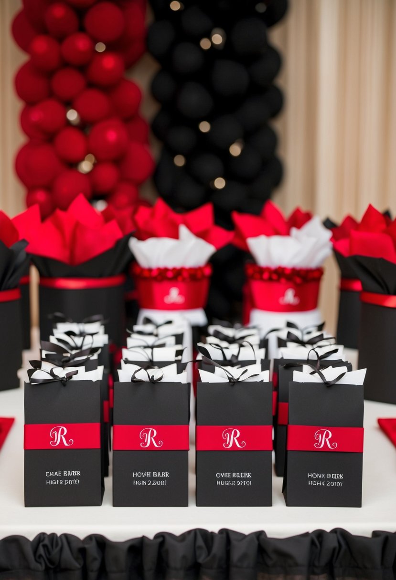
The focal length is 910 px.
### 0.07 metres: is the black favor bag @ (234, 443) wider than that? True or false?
true

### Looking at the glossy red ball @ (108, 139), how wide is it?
around 0.14 metres

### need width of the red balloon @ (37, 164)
around 0.14 metres

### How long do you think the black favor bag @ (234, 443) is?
around 0.20 metres

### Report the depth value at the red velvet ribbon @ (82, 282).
around 2.02 metres

